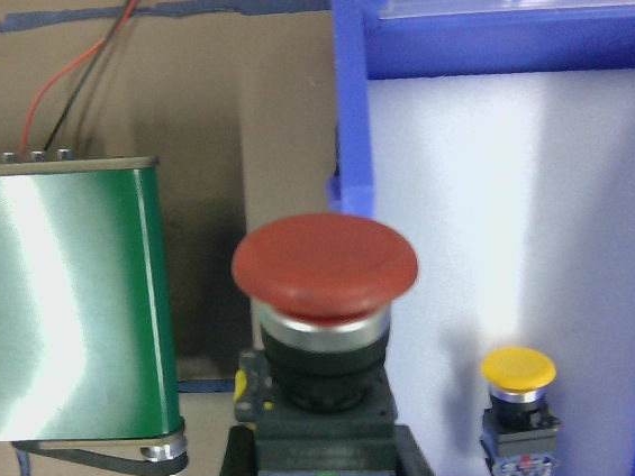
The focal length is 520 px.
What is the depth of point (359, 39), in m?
0.220
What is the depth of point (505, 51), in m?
0.251
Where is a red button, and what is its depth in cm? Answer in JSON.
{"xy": [326, 266], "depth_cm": 12.7}
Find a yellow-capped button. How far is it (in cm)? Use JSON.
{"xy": [516, 369], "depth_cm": 28.8}
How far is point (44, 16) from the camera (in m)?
0.305
